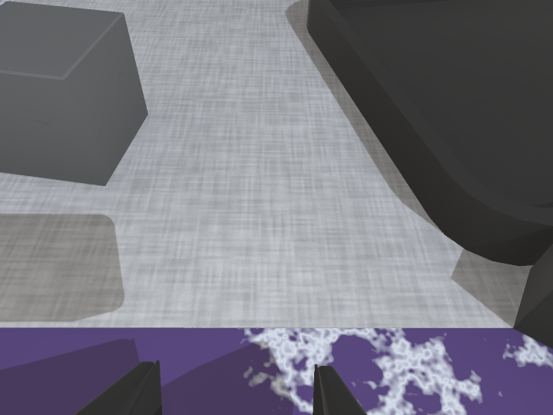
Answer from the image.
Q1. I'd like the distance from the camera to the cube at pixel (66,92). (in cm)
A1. 13.2

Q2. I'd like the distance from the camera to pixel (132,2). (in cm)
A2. 27.7

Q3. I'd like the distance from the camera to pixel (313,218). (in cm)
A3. 15.7

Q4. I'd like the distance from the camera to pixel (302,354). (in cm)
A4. 12.2

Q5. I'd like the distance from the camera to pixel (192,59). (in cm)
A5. 23.1

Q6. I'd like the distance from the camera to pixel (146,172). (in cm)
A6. 17.0

